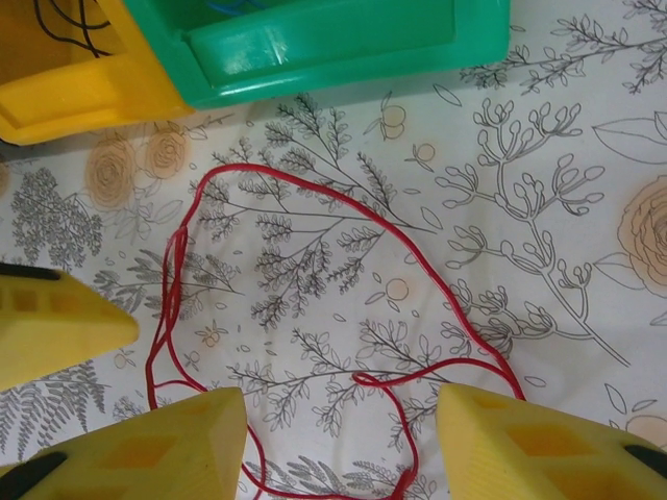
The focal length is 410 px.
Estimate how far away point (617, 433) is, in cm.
6.7
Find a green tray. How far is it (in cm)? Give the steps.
Location: (297, 46)
Edges: (156, 54), (505, 54)
Size in pixels = 505 − 156 = 349 px
Physical size ≈ 11.9 cm
Distance from the camera = focal length × physical size / size in pixels = 410 × 11.9 / 349 = 14.0 cm
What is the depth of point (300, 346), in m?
0.179
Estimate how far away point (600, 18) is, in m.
0.137
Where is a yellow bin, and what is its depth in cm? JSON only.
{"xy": [81, 72], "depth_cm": 16.7}
